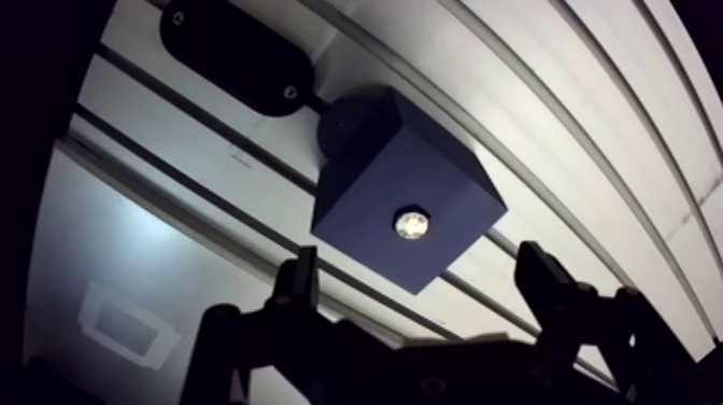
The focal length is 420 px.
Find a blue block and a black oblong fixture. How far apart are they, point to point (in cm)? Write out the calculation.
Blue block: pixel (366, 178), depth ≈ 19.6 cm
Black oblong fixture: pixel (231, 60), depth ≈ 22.1 cm
Offset across the image ≈ 10.3 cm
Depth offset = 22.1 - 19.6 = 2.5 cm
Straight-line distance = √(offset across the image² + depth offset²) = √(10.3² + 2.5²) = 10.6 cm
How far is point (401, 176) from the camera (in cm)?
19.6
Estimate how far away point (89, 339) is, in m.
0.36
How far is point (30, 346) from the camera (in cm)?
38.4
